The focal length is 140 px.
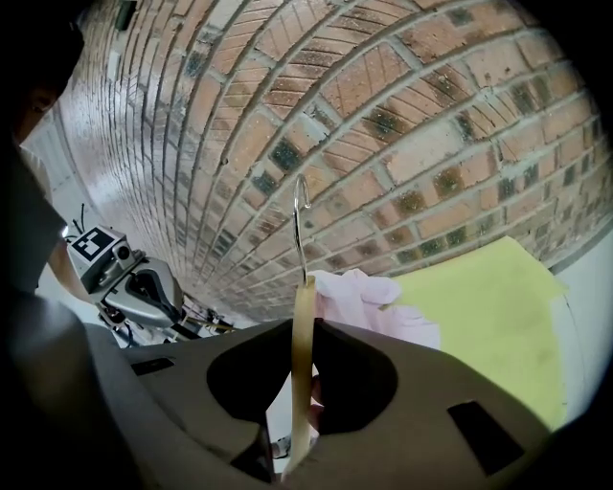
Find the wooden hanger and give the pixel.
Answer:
(301,353)

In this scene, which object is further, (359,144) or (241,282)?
(241,282)

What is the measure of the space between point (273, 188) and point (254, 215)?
9.5cm

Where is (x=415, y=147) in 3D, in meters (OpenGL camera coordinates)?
(0.146, 0.131, -0.140)

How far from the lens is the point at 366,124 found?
14.2 centimetres

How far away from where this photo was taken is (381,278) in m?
0.326

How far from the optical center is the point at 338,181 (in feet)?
0.692

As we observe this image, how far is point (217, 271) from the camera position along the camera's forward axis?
2.242 feet

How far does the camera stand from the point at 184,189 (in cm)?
31.9

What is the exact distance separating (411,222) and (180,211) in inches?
25.44

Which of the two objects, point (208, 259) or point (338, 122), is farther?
point (208, 259)

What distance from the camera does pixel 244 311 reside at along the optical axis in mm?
1307

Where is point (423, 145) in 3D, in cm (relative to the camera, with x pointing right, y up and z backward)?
(15.6, 13.3, -13.3)

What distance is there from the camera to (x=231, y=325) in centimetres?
220.1

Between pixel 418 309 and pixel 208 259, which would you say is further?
pixel 208 259

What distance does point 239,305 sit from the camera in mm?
1180

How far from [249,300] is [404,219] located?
3.115ft

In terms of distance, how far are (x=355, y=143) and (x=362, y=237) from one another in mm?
173
